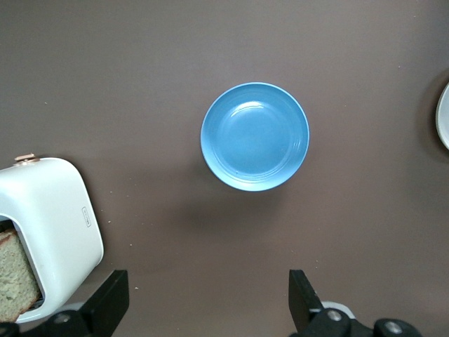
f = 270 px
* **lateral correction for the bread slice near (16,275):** Left.
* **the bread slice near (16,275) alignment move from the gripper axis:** 0.277 metres left, 0.098 metres down.
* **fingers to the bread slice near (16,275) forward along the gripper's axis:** 0.196 metres.
